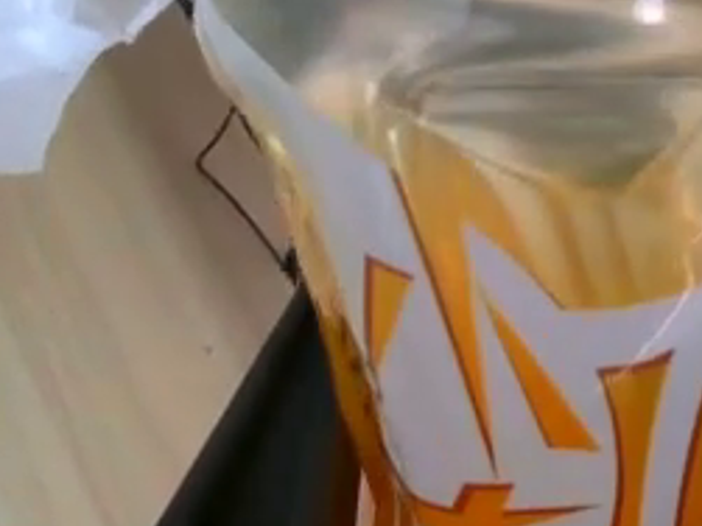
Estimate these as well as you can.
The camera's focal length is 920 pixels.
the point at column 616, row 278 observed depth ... 7 cm.
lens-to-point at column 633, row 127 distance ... 7 cm.
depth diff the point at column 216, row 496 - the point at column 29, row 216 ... -26 cm.
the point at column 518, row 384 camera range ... 8 cm.
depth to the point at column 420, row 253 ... 8 cm.
